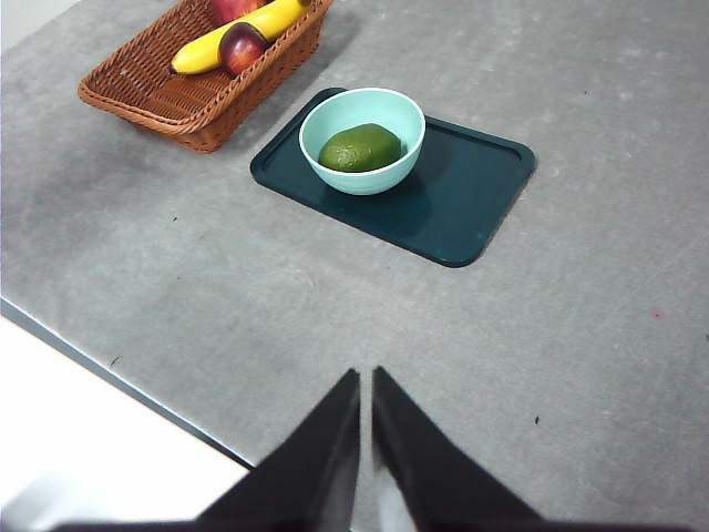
How long do you think the avocado is? Measure in centimeters. Number only. 7.9
What's the depth of the avocado in this frame? Measure in centimeters. Number only. 46.8
